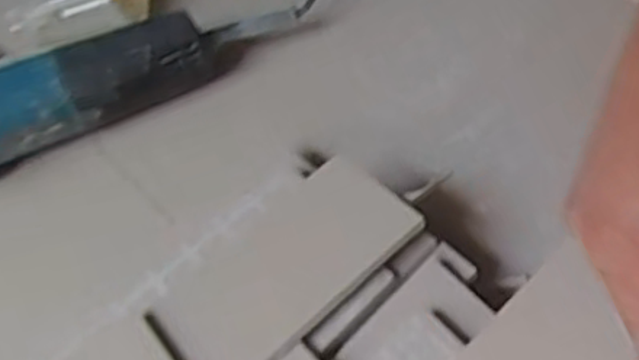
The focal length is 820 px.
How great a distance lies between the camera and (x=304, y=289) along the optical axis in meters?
0.459

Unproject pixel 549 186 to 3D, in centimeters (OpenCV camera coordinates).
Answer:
(15.7, 0.5, 55.1)

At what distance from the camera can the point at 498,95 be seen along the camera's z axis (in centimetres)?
60.6

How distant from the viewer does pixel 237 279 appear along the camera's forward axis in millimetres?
479

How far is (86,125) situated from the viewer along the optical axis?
0.628 meters

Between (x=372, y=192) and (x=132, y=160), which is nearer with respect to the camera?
(x=372, y=192)

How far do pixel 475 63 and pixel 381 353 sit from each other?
0.278m

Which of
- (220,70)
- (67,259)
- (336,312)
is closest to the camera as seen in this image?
(336,312)

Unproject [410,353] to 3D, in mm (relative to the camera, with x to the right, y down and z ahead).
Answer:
(49, 90, 441)

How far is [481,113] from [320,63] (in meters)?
0.135

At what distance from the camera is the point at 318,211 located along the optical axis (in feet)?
1.612

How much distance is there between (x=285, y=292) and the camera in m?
0.462

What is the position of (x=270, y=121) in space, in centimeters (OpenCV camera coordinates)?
(-3.4, -4.4, 61.4)

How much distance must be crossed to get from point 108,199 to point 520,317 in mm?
331

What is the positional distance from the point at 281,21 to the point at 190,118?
0.103 m

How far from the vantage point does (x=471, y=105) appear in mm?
602

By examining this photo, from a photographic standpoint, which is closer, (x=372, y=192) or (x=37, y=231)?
(x=372, y=192)

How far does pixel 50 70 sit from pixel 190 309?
0.234 metres

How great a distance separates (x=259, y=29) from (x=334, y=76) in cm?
7.1

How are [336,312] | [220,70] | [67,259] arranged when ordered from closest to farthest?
1. [336,312]
2. [67,259]
3. [220,70]

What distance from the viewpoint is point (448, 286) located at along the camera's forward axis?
0.470m

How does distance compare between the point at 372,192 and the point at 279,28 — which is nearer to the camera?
the point at 372,192

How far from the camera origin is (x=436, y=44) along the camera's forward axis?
25.45 inches
